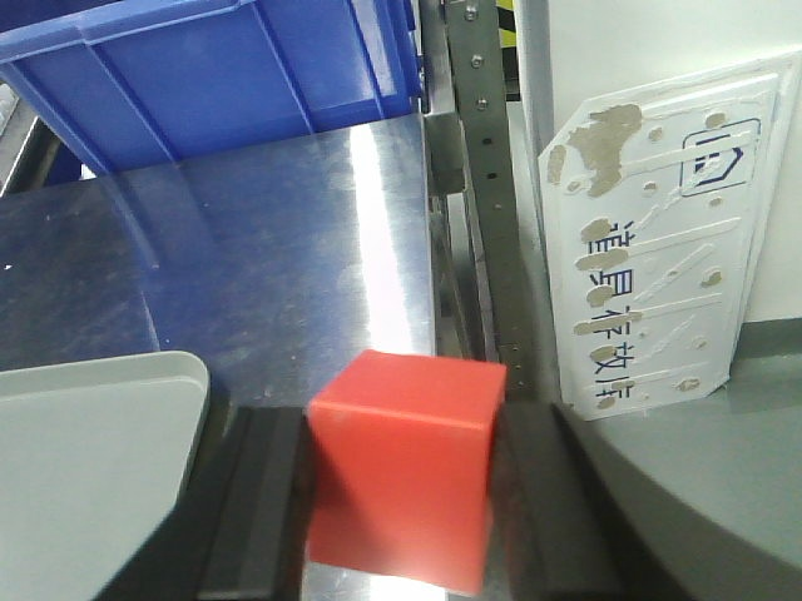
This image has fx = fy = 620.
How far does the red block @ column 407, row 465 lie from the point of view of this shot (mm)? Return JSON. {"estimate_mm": 112}
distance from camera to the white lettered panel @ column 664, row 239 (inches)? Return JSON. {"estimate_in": 34.6}
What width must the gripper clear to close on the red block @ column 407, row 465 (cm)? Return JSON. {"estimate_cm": 3.2}
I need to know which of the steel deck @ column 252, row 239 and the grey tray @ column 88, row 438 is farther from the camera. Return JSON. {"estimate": "steel deck"}
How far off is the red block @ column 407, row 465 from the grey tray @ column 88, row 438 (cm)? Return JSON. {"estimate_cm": 31.7}
